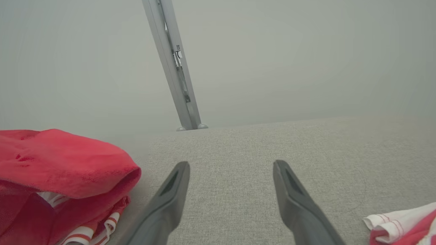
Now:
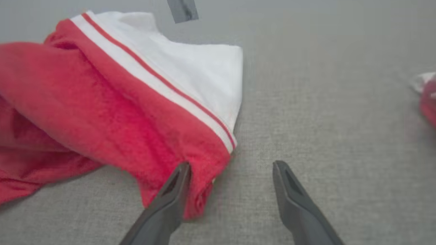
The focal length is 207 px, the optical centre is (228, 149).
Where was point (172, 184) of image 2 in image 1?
on the gripper
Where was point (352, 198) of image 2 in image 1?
out of view
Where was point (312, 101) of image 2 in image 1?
hidden
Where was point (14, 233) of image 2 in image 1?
out of view
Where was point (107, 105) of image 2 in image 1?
hidden
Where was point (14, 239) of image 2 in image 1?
out of view
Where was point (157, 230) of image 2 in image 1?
on the gripper
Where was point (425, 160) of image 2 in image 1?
out of view
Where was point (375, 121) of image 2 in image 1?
out of view
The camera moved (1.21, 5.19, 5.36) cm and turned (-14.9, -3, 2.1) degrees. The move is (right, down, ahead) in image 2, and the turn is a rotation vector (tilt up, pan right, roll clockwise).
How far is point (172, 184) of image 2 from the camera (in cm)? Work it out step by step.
Same point in image 1: it moves with the camera, so can't triangulate
Depth by eye ≈ 9.0 cm
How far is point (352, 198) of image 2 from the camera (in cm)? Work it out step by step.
Same point in image 1: out of view, so can't triangulate
Depth by eye ≈ 10.5 cm
